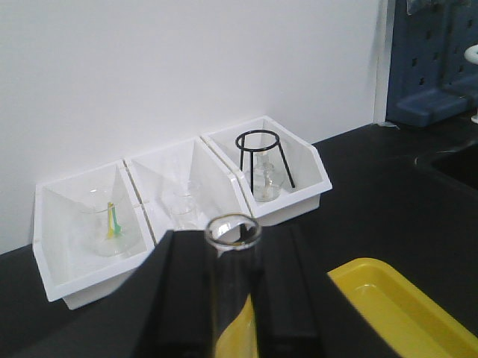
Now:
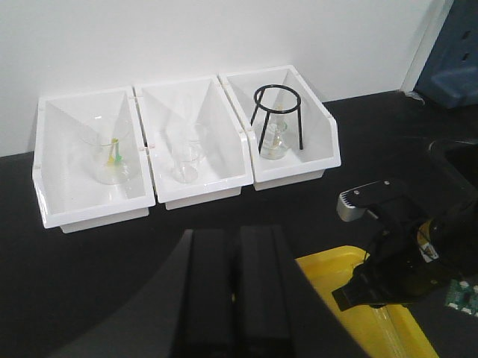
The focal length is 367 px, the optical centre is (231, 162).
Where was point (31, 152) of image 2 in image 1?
[32, 244]
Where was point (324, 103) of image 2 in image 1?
hidden
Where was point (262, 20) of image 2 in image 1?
[229, 80]
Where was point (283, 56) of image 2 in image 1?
[256, 109]
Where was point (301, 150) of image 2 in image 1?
[293, 188]
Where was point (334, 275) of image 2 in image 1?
[354, 292]
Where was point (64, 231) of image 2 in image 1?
[70, 307]
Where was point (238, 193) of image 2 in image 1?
[238, 236]
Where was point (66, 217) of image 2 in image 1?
[69, 286]
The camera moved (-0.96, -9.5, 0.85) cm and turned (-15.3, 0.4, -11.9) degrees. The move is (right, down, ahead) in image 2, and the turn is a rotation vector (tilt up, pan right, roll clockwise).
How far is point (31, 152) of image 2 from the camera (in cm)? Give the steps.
Match in image 1: (32, 244)
Lens distortion: small
Without the rotation = (32, 244) rotated by (15.3, -0.4, 11.9) degrees = (28, 103)
Disparity in y = 103 - 152 = -49 px
Pixels from centre = 103 - 162 = -59 px
Depth = (focal length * move down - pixels from centre * move ahead) / disparity = (367 * (-9.5) - (-59) * 0.85) / (-49) = (-3486.5 - (-50.15)) / (-49) = -3436.35 / (-49) = 70.1 cm
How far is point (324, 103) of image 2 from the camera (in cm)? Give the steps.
Match in image 1: hidden, so can't triangulate
Depth by eye: about 84.4 cm
